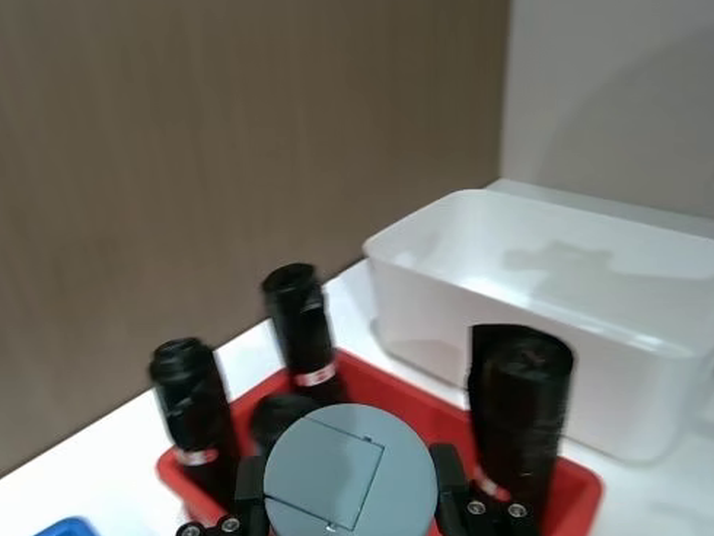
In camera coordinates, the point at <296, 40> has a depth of 58 cm.
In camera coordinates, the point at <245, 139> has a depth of 56 cm.
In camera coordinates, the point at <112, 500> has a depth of 44 cm.
